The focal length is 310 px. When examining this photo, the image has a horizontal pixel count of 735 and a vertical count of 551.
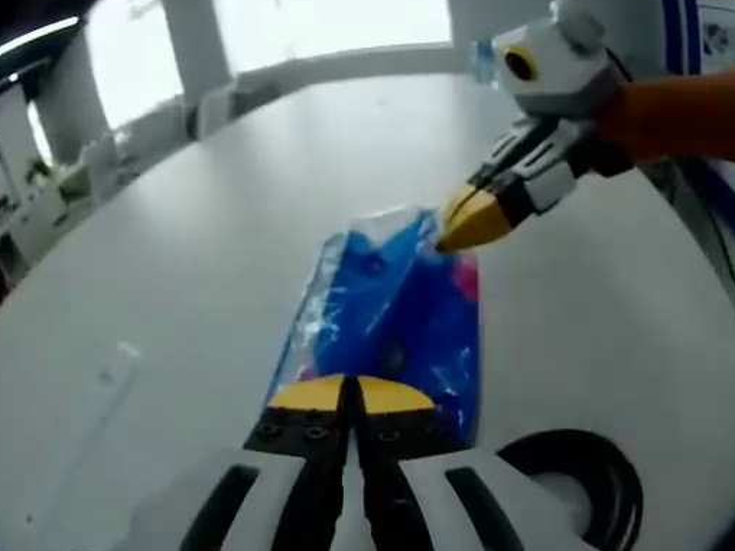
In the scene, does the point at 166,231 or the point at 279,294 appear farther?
the point at 166,231

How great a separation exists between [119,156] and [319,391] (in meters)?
2.605

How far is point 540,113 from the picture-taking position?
6.78 inches

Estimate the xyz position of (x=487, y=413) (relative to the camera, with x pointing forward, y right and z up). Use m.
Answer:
(0.159, 0.071, -0.083)

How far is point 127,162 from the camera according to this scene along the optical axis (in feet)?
5.564

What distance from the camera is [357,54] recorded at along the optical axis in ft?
5.463

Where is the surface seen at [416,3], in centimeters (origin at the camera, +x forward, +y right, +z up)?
(132.6, 34.4, 166.7)

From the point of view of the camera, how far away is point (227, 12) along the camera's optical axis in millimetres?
1566

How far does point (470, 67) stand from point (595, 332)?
1940 millimetres

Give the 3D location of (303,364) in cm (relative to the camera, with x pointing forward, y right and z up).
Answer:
(14.3, -3.0, -4.4)

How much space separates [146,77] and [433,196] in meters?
3.535

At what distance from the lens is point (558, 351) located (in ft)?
0.584

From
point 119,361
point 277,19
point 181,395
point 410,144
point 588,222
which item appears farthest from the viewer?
point 277,19

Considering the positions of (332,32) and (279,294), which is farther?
(332,32)

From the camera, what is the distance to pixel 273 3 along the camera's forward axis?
4.895 ft

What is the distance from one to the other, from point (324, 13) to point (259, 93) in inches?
30.48

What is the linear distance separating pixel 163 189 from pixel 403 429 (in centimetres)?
66.9

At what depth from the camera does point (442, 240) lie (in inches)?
7.52

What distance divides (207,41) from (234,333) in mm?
2740

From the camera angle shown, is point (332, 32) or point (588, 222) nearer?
point (588, 222)

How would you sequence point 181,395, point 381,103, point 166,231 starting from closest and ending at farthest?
point 181,395 → point 166,231 → point 381,103

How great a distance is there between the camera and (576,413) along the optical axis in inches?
5.61

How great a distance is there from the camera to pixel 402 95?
84.8 centimetres
